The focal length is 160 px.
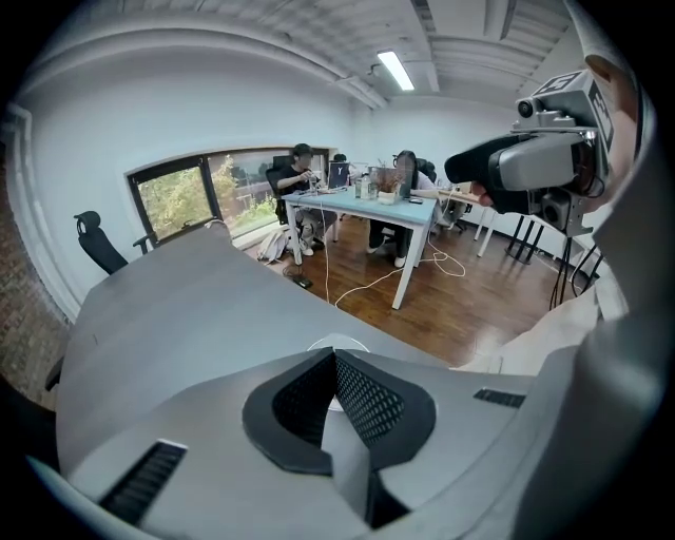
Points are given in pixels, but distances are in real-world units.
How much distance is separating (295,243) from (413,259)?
1.072 metres

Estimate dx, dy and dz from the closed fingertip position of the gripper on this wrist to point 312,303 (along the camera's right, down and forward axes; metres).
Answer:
(-0.050, 0.020, 0.210)

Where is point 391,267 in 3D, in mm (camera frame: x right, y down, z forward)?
(646, 0, 1691)

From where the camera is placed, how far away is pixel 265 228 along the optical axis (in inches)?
90.93

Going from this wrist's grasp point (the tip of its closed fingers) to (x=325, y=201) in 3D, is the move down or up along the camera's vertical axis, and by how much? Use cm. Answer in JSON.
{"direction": "up", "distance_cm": 51.4}

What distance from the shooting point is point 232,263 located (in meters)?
0.449

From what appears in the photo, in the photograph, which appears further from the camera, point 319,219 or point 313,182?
point 319,219

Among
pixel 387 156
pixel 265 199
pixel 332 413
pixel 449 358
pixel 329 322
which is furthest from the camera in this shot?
pixel 387 156

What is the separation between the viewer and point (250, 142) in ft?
5.248

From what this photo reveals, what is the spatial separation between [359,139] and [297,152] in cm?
276.0

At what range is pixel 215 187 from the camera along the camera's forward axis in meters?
1.601

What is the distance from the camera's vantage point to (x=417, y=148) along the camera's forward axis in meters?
2.652

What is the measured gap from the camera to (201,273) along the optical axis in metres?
0.405

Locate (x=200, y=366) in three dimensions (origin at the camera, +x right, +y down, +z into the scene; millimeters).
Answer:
(-221, 166, 194)

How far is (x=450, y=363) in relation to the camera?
837mm

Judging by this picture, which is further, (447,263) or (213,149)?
(447,263)

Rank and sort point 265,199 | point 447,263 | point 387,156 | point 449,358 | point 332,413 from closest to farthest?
point 332,413 < point 449,358 < point 447,263 < point 265,199 < point 387,156

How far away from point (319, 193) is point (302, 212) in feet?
0.947

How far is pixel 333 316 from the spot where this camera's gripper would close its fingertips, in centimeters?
18.7

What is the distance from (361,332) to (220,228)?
210.4 cm

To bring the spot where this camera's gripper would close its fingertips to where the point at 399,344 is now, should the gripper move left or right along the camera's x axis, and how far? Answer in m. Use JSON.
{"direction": "right", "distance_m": 0.103}

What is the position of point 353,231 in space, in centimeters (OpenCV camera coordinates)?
(32.6, -56.8, 245.7)

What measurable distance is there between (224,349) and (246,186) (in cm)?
237.3

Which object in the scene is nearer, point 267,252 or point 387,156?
point 267,252

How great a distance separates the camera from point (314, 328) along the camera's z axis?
272mm

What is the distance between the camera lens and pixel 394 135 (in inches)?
107.31

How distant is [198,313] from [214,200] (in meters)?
2.031
